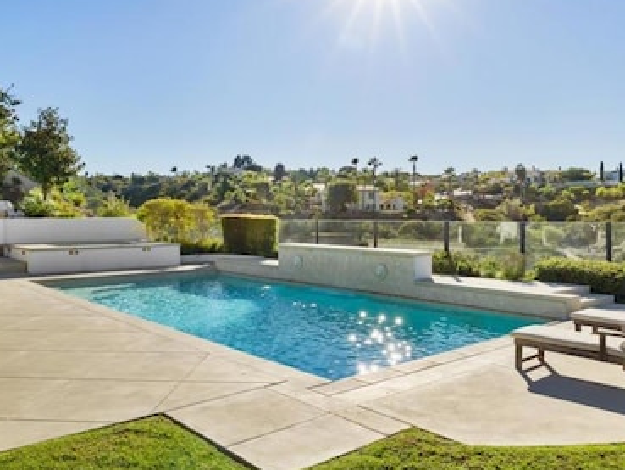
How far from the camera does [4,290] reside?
38.4ft

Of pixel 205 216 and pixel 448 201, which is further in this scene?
pixel 448 201

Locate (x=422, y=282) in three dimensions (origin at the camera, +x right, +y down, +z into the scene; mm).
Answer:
(2418, 1035, 12363)

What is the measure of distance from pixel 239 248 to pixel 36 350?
12169 mm

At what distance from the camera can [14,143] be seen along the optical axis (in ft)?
89.8

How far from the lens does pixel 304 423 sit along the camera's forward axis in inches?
177

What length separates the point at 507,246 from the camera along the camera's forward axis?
13.4 meters

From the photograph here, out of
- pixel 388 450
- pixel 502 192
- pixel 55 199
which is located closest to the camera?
pixel 388 450

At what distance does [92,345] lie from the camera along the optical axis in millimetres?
7061

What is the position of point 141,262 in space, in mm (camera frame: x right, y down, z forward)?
(-5403, 847, 17294)

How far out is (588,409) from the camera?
4968 millimetres

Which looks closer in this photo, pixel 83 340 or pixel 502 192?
pixel 83 340

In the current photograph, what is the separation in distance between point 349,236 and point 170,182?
63.1m

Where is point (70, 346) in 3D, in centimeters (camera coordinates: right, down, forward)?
(-307, 141, 697)

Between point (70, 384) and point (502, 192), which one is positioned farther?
point (502, 192)

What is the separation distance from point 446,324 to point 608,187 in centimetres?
5743

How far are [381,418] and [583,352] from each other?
2.48 m

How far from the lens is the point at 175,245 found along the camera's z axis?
17.8 meters

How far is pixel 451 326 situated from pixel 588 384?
4373 millimetres

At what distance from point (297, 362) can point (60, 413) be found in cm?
393

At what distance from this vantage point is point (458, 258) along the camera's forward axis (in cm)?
1374

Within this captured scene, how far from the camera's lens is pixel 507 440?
4.22 m

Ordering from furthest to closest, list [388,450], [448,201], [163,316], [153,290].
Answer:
[448,201] → [153,290] → [163,316] → [388,450]
